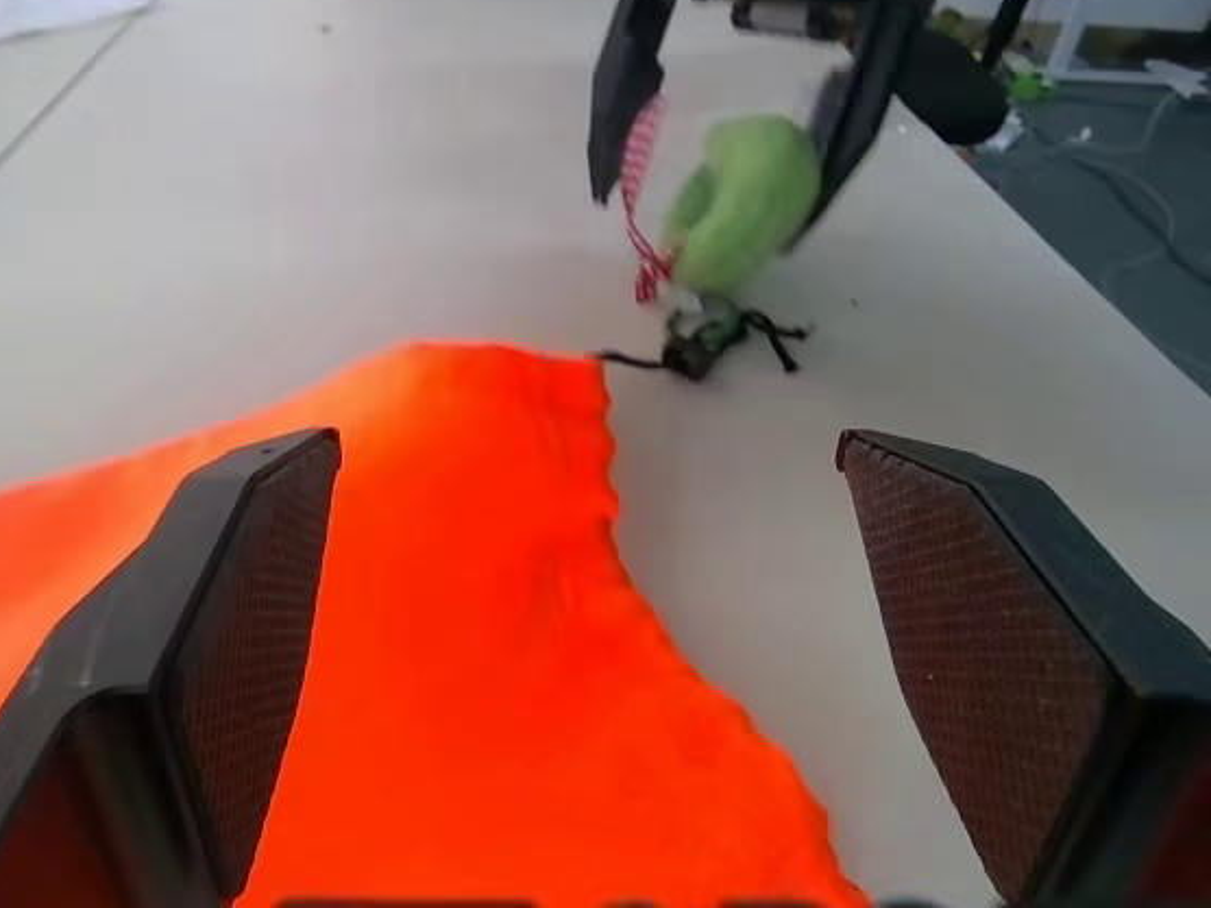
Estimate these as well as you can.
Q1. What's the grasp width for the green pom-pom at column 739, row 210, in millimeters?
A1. 33 millimeters

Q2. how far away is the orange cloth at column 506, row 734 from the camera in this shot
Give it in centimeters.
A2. 14.0 centimeters

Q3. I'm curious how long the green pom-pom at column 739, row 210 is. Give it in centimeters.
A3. 5.1 centimeters

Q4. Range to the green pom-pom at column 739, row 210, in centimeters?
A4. 22.6 centimeters

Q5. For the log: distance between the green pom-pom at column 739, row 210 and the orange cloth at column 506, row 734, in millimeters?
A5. 148 millimeters

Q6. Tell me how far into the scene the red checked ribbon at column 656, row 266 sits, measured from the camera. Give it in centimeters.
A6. 25.8 centimeters

